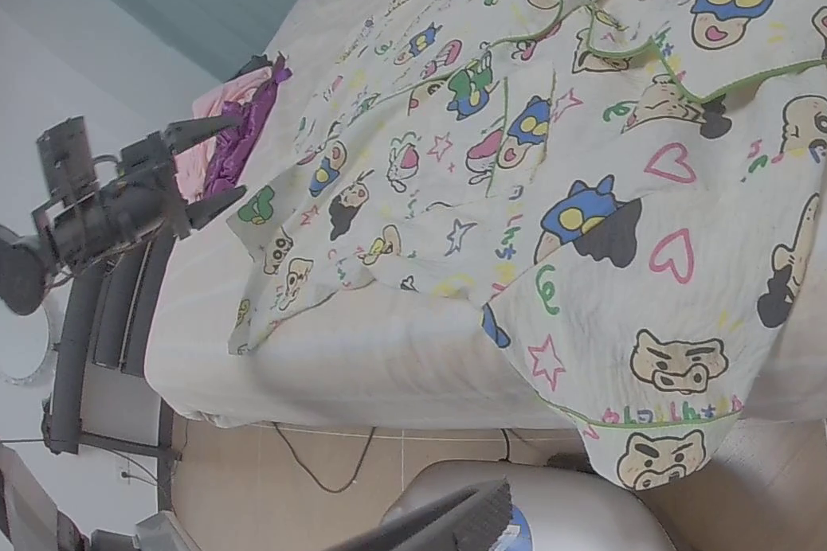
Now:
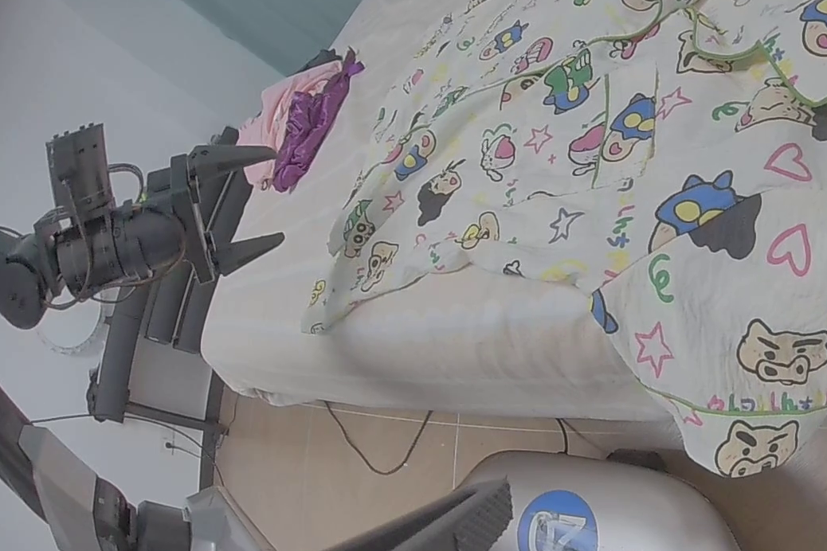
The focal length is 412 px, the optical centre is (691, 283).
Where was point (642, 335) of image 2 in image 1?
[535, 349]
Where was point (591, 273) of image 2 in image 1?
[480, 287]
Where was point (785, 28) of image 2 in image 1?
[676, 21]
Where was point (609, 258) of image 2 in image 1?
[496, 271]
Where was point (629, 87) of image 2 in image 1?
[527, 90]
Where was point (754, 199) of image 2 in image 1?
[635, 204]
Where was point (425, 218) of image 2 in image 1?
[336, 232]
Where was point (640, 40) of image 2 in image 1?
[540, 40]
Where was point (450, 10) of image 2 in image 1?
[372, 13]
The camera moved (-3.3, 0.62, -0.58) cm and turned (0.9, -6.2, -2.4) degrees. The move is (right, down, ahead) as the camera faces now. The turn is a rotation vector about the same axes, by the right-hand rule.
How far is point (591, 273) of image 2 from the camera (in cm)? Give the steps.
In image 1: (480, 287)
Lens distortion: too large to triangulate
Depth ~ 21.7 cm
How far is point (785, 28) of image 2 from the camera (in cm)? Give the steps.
In image 1: (676, 21)
Lens distortion: too large to triangulate
Depth ~ 20.5 cm
